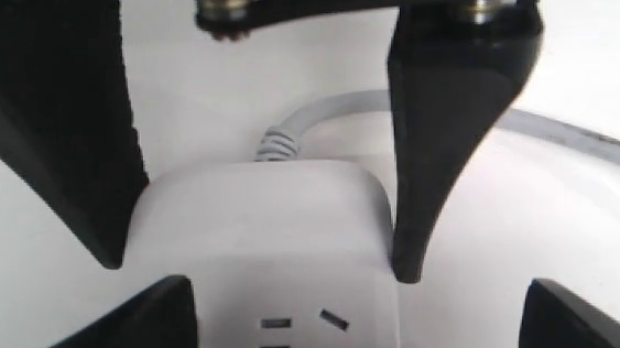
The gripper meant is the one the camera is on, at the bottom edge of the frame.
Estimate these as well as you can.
[request] Am I supposed to move up or down in my camera frame to point at the power strip seen at (x=276, y=237)?
A: down
B: up
[reply] B
[request] The power strip seen at (x=276, y=237), relative to the gripper: left side or right side?
A: right
B: left
[reply] B
[request] how far till the fingertips are even with the power strip seen at (x=276, y=237)
A: 27 mm
B: 53 mm
[reply] A
